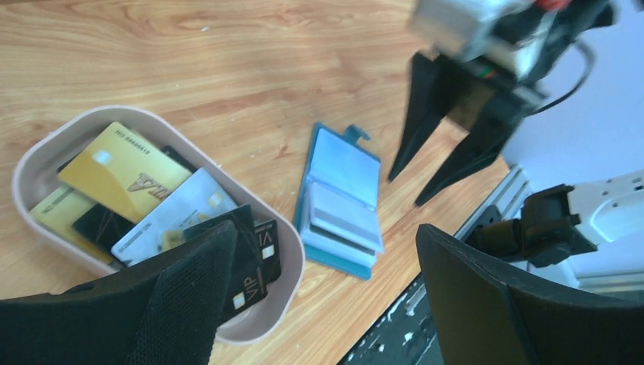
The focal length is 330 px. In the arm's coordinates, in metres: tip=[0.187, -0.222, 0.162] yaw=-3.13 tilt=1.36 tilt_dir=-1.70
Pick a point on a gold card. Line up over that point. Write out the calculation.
Gold card: pixel (121, 171)
Where the gripper would land: (219, 274)
Error right in the picture ≈ -0.086 m
Error up in the picture ≈ 0.054 m
Picture right, in the arm's axes = (cos(yaw), sin(yaw)) = (cos(-3.13), sin(-3.13)) = (-1.000, -0.012)
Picture up, in the arm's axes = (-sin(yaw), cos(yaw)) = (0.012, -1.000)
Move = error right * picture right + error up * picture up = -0.086 * (-1.000, -0.012) + 0.054 * (0.012, -1.000) = (0.087, -0.053) m
Goal = tip + move = (0.187, -0.222) + (0.087, -0.053) = (0.274, -0.275) m
Distance to move = sqrt(0.087^2 + (-0.053)^2) = 0.102 m
Lined up before the move (within 0.02 m)? 0.102 >= 0.02, so no
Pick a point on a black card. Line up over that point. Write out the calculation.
Black card: pixel (264, 228)
Where the gripper would land: (219, 274)
Error right in the picture ≈ 0.020 m
Error up in the picture ≈ 0.034 m
Picture right, in the arm's axes = (cos(yaw), sin(yaw)) = (cos(-3.13), sin(-3.13)) = (-1.000, -0.012)
Picture up, in the arm's axes = (-sin(yaw), cos(yaw)) = (0.012, -1.000)
Move = error right * picture right + error up * picture up = 0.020 * (-1.000, -0.012) + 0.034 * (0.012, -1.000) = (-0.020, -0.034) m
Goal = tip + move = (0.187, -0.222) + (-0.020, -0.034) = (0.167, -0.256) m
Distance to move = sqrt((-0.020)^2 + (-0.034)^2) = 0.039 m
Lined up before the move (within 0.02 m)? 0.039 >= 0.02, so no
